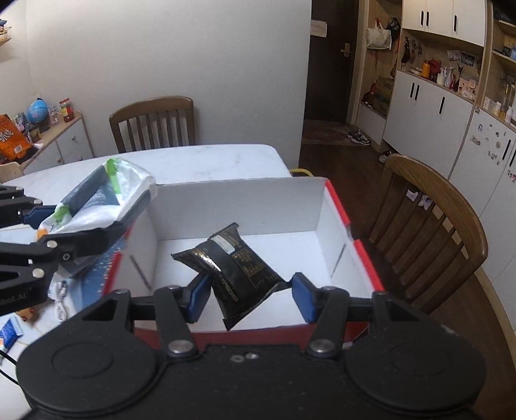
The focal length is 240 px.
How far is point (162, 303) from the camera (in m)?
0.081
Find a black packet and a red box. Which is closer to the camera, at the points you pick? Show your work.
Black packet: pixel (239, 268), depth ≈ 13.5 cm
Red box: pixel (339, 207), depth ≈ 29.8 cm
Compare the depths: 13.5 < 29.8
Answer: black packet
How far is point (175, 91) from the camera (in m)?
1.080
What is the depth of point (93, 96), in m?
0.985
